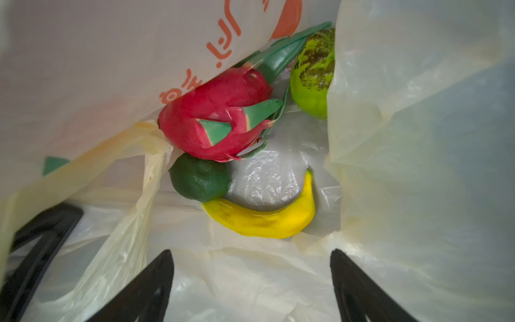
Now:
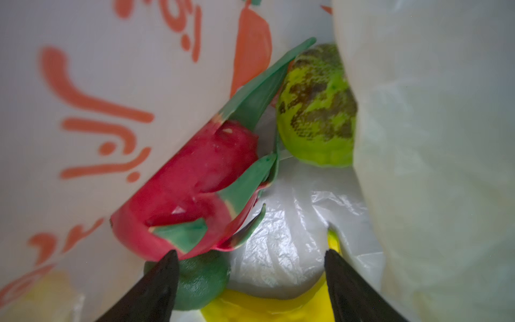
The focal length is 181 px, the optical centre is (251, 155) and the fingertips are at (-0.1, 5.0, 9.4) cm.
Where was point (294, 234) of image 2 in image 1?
[281, 169]
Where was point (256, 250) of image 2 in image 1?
[251, 177]
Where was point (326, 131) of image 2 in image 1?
[320, 83]
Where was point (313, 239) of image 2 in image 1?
[294, 175]
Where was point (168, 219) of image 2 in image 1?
[207, 117]
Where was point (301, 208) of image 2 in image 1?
[291, 150]
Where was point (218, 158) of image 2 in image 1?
[245, 89]
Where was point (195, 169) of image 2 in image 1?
[229, 91]
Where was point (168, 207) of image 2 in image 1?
[208, 111]
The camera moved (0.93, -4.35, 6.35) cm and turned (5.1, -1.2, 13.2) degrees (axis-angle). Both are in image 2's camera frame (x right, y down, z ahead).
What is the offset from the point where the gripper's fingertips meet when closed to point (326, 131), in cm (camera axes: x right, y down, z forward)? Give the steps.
Match in image 1: (320, 83)
Lens distortion: small, but non-square pixels can throw off triangulation
Depth by eye ≈ 9.7 cm
Right of the camera = (x − centre x) × depth ÷ focal length = (326 − 251) × 9.7 ÷ 181 = 4.0 cm
Down from the camera = (y − centre y) × depth ÷ focal length = (131 − 155) × 9.7 ÷ 181 = -1.3 cm
Offset = (right, down, depth) − fingertips = (4.0, -1.3, 9.7) − (-0.1, 5.0, 9.4) = (4.1, -6.3, 0.3) cm
Is that point where the fingertips would close? no
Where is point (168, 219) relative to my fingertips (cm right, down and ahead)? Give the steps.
Match in image 1: (207, 117)
Lens distortion: small, but non-square pixels can throw off triangulation
Depth by eye ≈ 10.2 cm
Right of the camera ≈ -4.7 cm
Down from the camera ≈ 3.4 cm
Offset = (right, down, depth) − fingertips = (-4.7, 3.4, 10.2) − (-0.1, 5.0, 9.4) = (-4.6, -1.6, 0.8) cm
Is that point where the fingertips would close? maybe
